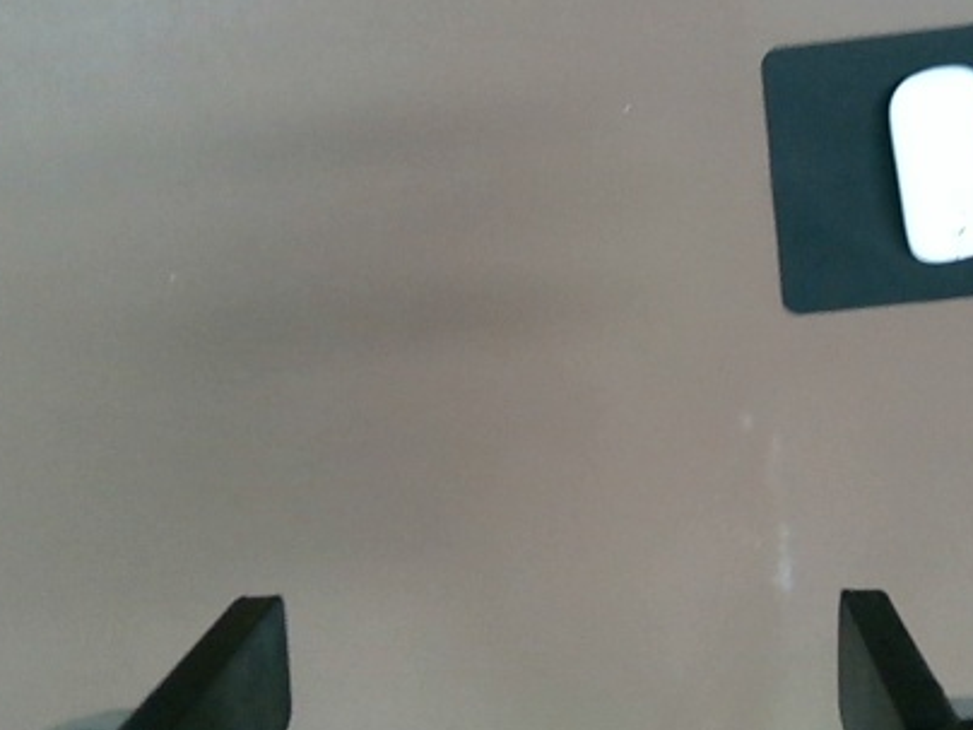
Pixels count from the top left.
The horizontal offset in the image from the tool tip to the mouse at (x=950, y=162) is 19.5cm to the right.
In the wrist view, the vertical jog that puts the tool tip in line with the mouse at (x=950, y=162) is 8.3cm up.
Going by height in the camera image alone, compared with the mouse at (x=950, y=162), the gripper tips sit lower.
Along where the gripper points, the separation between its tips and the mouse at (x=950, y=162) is 38.0cm.
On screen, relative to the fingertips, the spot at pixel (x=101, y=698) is lower.
